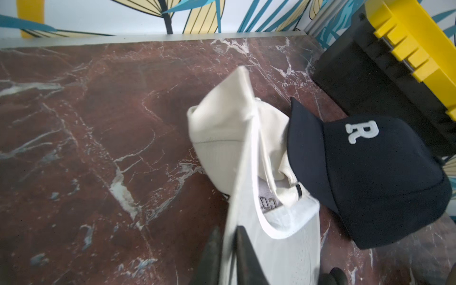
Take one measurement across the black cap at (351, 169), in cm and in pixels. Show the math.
True size: about 14.9 cm
Edges: (318, 199), (405, 122)
Size in the image = sqrt((405 - 318)^2 + (199 - 122)^2) = 116 px
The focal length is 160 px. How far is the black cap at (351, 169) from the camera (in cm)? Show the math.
Distance = focal length * true size / size in the image = 160 * 14.9 / 116 = 20.6 cm
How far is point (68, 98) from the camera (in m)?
0.149
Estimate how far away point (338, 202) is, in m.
0.217
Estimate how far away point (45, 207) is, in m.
0.116
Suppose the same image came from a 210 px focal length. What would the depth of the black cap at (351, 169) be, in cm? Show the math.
Distance = focal length * true size / size in the image = 210 * 14.9 / 116 = 27.0 cm
